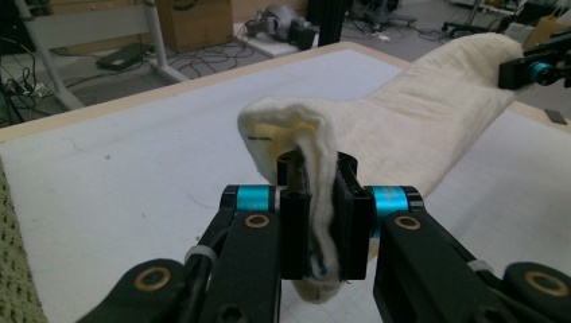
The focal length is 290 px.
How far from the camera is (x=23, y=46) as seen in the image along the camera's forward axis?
70.87 inches

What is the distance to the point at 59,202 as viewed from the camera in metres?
0.264

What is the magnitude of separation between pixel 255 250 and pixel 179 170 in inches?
10.48

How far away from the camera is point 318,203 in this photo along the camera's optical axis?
91 mm

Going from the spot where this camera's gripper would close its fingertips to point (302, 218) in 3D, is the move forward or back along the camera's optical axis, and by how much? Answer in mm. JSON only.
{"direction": "back", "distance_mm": 31}

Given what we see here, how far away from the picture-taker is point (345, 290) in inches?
8.56

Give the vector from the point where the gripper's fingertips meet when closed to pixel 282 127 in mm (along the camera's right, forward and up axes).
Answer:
(-11, 3, 21)

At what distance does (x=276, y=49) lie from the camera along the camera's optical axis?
92.27 inches

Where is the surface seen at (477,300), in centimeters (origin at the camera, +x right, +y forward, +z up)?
(3.2, 4.8, -2.3)

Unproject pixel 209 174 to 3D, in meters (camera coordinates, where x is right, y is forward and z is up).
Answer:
(-0.079, 0.304, -0.013)

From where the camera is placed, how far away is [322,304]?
0.208 metres

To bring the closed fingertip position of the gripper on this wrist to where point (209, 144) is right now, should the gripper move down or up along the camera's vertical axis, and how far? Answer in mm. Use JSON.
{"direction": "up", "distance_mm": 27}

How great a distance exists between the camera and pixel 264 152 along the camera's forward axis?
12.3 cm

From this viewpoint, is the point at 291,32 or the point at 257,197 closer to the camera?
the point at 257,197

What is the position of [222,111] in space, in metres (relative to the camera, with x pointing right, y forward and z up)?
(-0.087, 0.404, 0.070)

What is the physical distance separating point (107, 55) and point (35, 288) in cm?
228.0

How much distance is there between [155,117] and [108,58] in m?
2.021

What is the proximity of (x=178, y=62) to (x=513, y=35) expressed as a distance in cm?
299.4

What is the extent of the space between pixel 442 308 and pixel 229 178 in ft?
0.879

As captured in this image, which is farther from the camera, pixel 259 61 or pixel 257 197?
pixel 259 61

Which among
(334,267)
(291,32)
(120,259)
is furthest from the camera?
(291,32)

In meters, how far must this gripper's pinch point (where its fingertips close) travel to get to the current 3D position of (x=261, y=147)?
0.026

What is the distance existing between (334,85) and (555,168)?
1.022 ft

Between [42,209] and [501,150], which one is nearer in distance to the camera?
[42,209]

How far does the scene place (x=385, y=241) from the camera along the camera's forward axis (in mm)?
71

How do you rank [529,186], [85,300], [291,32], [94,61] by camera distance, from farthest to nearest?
[291,32], [94,61], [529,186], [85,300]

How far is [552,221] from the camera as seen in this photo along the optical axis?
28.3 centimetres
